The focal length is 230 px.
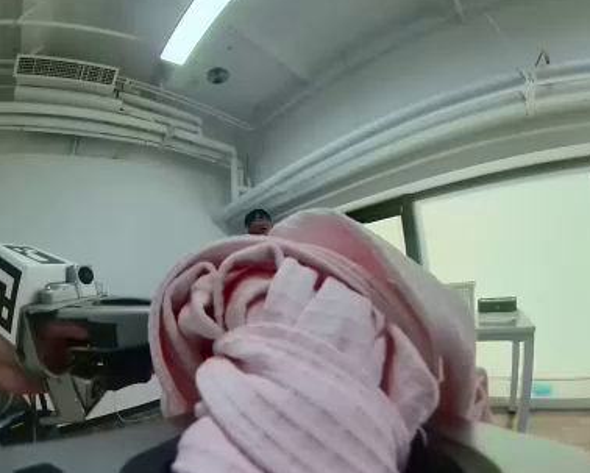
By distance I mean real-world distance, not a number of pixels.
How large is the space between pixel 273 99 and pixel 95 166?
2061 mm

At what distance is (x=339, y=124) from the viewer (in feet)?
6.809

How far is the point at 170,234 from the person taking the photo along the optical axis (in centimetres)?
243.3

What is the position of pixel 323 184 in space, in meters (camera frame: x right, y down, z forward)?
(0.283, -0.516, 2.371)

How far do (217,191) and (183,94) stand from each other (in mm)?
1200

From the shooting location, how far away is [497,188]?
1.588 m

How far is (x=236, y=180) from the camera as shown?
262.9 centimetres

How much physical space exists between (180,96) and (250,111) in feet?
2.842

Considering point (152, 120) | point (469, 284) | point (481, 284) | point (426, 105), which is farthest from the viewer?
point (152, 120)

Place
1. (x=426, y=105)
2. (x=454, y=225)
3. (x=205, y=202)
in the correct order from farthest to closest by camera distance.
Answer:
1. (x=205, y=202)
2. (x=454, y=225)
3. (x=426, y=105)

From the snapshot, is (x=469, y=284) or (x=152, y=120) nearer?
(x=469, y=284)

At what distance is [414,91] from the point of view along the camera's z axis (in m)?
1.646

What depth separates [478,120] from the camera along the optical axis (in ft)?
4.161

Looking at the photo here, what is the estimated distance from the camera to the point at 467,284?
1.042 metres

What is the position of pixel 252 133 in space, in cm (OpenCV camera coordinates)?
(-54.8, -133.8, 302.3)

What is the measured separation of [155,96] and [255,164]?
4.497ft

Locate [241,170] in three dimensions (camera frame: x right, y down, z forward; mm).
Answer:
(-658, -817, 2923)

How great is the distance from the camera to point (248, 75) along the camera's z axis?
238.9 centimetres

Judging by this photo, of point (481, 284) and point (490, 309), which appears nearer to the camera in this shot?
point (490, 309)

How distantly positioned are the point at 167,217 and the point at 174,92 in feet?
4.514

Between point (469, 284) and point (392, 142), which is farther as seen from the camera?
point (392, 142)

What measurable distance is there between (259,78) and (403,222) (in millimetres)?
2126

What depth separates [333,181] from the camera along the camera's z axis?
2.299m
